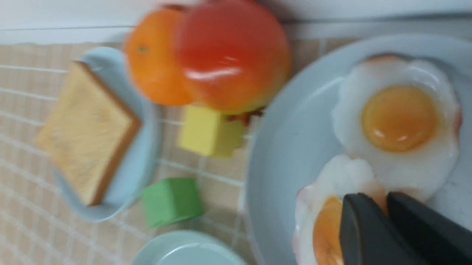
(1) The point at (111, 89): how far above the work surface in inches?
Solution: 0.6 inches.
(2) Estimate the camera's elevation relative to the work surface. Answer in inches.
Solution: 8.8 inches.
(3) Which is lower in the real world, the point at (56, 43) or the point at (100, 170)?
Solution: The point at (56, 43).
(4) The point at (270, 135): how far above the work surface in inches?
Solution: 0.7 inches.
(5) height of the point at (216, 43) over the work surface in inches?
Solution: 3.0 inches.
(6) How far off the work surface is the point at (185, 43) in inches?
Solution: 3.3 inches.
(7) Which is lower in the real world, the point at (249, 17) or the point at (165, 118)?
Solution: The point at (165, 118).
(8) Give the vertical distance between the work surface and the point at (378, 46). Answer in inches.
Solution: 0.9 inches.
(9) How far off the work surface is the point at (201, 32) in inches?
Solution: 3.1 inches.
